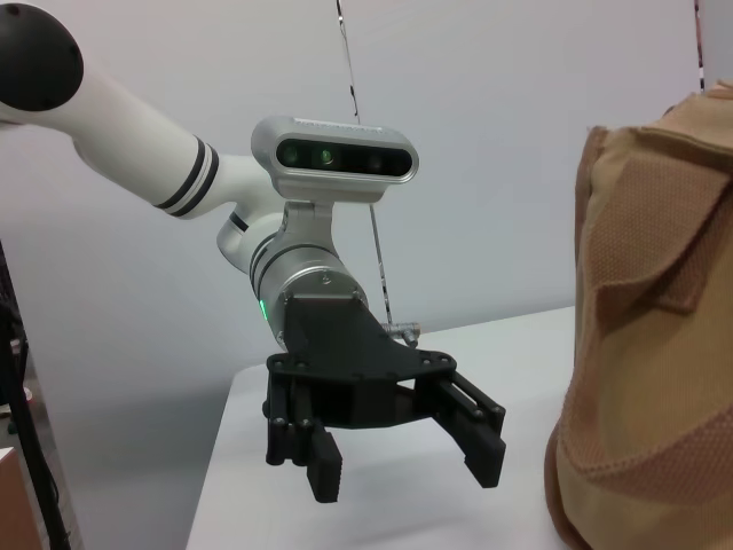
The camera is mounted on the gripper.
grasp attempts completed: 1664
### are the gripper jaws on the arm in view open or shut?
open

### Where along the depth axis is pixel <664, 477>, counting from the camera, in centimeters?
25.5

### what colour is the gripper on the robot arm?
black

### From this vantage point, how far off is pixel <134, 314>, in centimeters?
82.4

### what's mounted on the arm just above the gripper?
a silver camera module

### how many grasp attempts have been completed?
1664 grasp attempts

### Let me know the depth of the bag at <653, 345>. Answer in centimeters.
32.1

